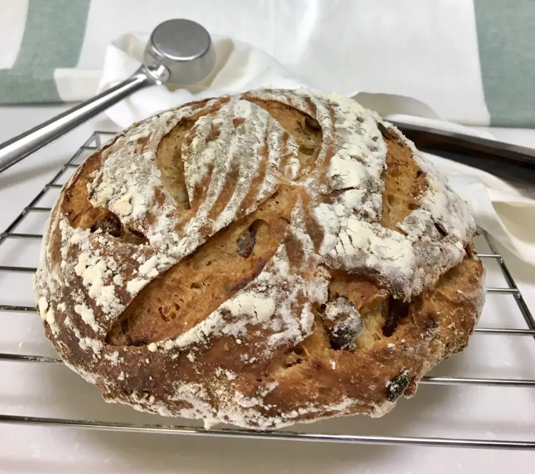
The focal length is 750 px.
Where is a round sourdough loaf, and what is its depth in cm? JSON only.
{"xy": [259, 263], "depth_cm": 33.6}
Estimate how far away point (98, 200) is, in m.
0.366
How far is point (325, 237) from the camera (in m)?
0.338
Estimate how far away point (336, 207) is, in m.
0.345
